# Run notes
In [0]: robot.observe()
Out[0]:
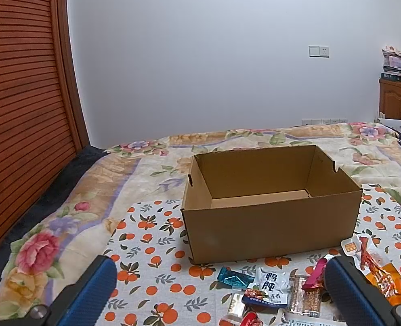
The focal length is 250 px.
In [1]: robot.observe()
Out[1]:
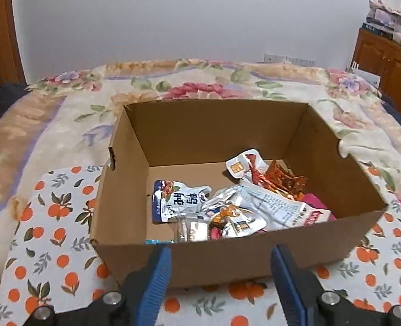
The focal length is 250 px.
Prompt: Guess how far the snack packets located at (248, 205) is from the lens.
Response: Roughly 13.4 inches.

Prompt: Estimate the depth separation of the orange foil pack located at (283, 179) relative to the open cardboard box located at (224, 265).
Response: Roughly 6.0 inches.

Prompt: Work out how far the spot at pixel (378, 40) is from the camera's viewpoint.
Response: Roughly 51.0 inches.

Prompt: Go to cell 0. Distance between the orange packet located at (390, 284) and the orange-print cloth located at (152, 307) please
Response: Roughly 15.4 inches.

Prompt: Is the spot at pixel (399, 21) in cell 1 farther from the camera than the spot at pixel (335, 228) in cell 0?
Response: Yes.

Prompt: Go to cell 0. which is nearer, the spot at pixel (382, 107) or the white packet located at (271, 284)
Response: The white packet located at (271, 284).

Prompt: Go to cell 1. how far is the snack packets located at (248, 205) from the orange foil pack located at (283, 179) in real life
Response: Roughly 3.4 inches.

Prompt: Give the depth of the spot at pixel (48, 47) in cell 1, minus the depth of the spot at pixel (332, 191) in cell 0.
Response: 36.5 inches.

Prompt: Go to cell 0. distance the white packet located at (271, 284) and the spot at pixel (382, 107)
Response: Roughly 83.6 inches.

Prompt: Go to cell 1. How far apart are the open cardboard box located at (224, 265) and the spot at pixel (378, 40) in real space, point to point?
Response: Roughly 76.0 inches.

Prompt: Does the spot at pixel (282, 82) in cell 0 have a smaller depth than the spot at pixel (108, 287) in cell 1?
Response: No.

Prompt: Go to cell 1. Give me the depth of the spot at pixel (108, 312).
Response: Roughly 2.6 inches.

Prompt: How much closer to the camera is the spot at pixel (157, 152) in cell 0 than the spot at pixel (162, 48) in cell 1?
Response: 19.1 inches.

